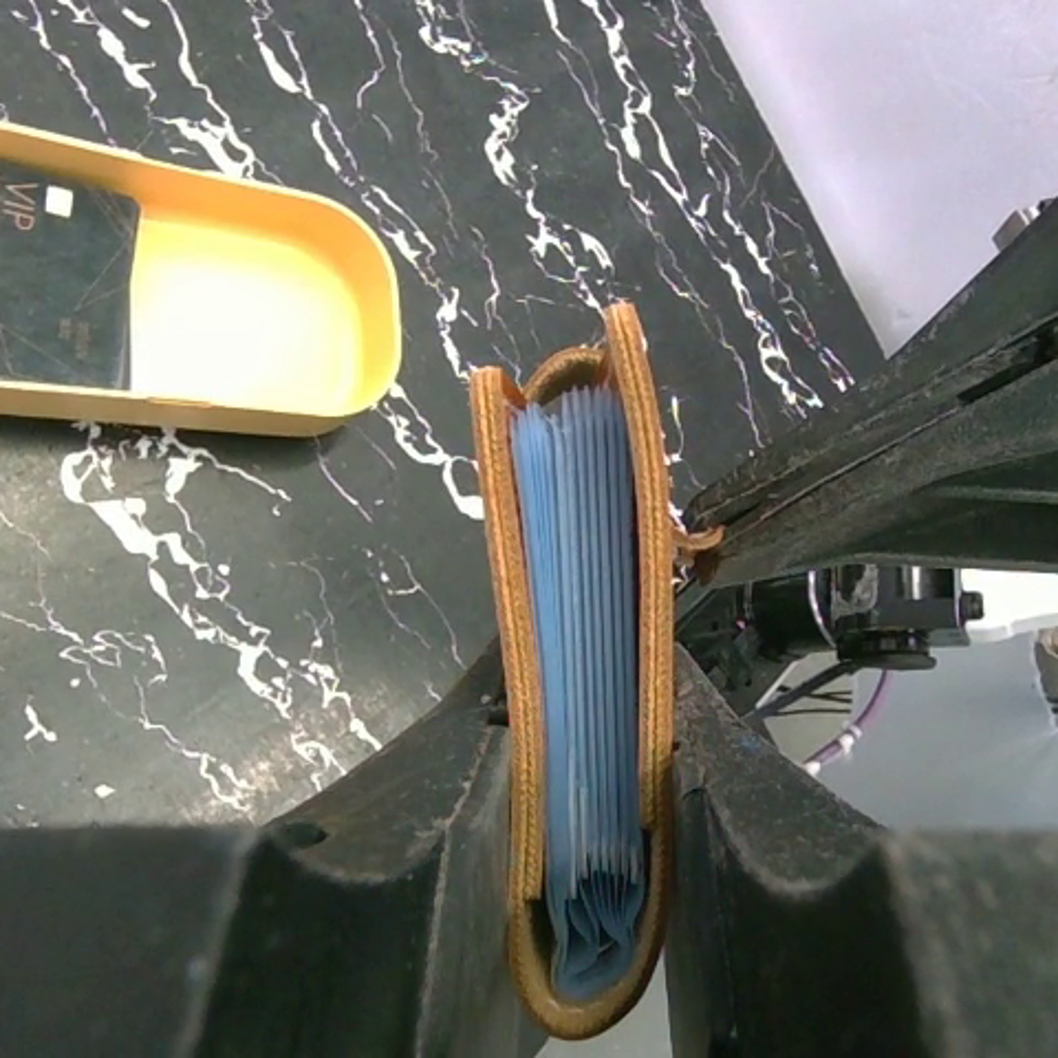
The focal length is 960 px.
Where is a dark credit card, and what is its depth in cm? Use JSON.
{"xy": [45, 298], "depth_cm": 35.8}
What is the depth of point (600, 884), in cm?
9.8
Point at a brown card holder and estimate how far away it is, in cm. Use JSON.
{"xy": [609, 364], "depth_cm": 10.2}
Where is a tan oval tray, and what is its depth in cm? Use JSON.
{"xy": [265, 287], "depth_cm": 43.4}
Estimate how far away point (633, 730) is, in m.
0.10
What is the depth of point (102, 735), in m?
0.37
